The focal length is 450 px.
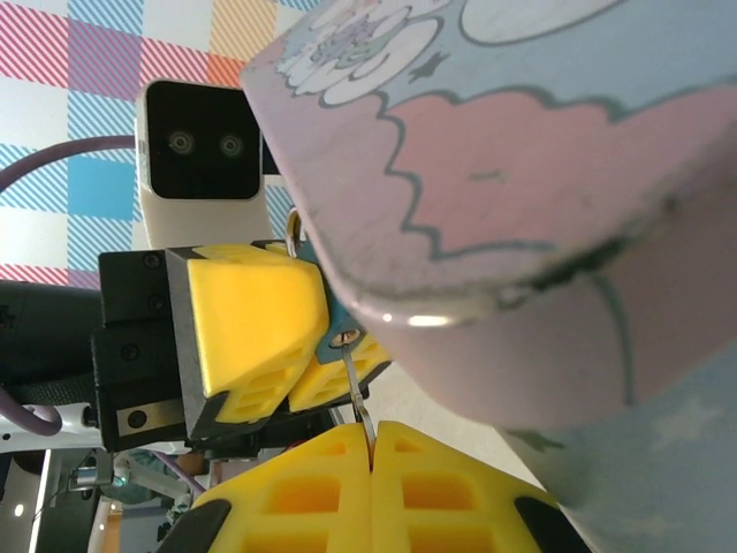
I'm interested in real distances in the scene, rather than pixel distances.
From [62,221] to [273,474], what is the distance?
0.739m

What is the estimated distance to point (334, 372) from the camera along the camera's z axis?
127 millimetres

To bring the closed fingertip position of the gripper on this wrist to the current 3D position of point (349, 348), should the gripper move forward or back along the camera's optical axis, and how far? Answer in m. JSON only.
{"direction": "forward", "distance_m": 0.022}

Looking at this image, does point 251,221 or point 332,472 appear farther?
point 251,221

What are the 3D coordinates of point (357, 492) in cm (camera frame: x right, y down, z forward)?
(-0.1, 3.1, 6.6)

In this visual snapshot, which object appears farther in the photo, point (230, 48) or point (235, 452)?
point (230, 48)

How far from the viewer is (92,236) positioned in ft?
2.238

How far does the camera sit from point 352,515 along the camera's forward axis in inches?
2.37

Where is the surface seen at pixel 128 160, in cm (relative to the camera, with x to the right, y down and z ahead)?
(-34.6, -17.3, 66.3)

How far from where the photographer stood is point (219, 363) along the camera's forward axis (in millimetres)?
107

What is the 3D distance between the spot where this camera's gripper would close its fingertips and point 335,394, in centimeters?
5.7

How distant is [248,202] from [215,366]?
0.090m

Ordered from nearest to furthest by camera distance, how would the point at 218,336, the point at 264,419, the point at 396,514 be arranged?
the point at 396,514 < the point at 218,336 < the point at 264,419

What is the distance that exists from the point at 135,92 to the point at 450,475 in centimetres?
72.1

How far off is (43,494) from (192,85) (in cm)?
101.4

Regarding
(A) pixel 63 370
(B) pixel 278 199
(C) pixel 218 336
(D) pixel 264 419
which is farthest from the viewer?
(B) pixel 278 199

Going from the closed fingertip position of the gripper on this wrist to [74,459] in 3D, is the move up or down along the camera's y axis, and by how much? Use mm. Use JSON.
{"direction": "down", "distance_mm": 319}

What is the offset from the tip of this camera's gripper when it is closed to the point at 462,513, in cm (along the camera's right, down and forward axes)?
(1.2, -0.4, -3.2)

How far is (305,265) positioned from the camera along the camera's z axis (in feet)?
0.335

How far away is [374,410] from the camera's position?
38.8cm

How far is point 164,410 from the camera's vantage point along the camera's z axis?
0.156 meters

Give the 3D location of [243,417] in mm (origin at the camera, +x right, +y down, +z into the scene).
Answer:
(-36, 42, 135)

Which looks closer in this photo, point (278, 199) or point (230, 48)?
point (230, 48)

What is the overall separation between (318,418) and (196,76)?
51.2 cm

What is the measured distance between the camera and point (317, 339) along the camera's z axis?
105mm

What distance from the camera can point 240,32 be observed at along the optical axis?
25.66 inches

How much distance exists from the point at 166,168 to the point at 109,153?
587 millimetres
